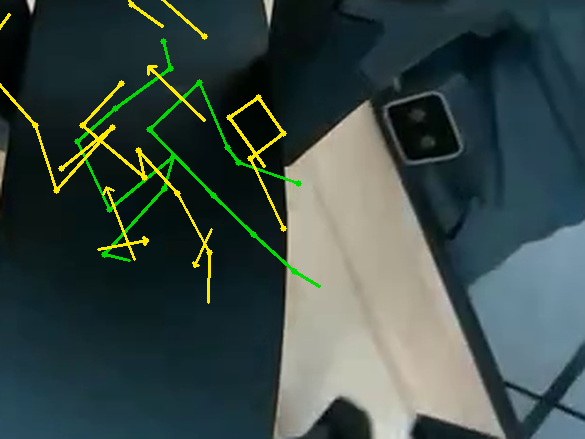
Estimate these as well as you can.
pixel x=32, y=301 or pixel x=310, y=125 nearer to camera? Comparing pixel x=32, y=301 and pixel x=310, y=125, the smaller distance from the camera belongs to pixel x=32, y=301.
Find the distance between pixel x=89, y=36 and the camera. Relative to the camera, pixel x=89, y=36 sits at a depth of 0.083 meters.
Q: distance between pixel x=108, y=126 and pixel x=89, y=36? Pixel x=108, y=126 and pixel x=89, y=36 sit about 0.016 meters from each other.
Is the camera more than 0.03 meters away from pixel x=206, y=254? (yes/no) Yes.
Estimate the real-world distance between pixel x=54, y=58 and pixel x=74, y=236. The vector from pixel x=54, y=58 to pixel x=74, y=236 has a length of 0.026 meters.
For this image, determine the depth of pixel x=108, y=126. The image puts pixel x=108, y=126 at a depth of 0.077 meters.
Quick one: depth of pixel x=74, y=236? The range from the camera to pixel x=74, y=236 is 0.071 meters.
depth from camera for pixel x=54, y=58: In camera coordinates, pixel x=54, y=58 has a depth of 0.079 meters.
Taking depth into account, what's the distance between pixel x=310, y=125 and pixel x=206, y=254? Between pixel x=310, y=125 and pixel x=206, y=254, the distance is 0.026 meters.
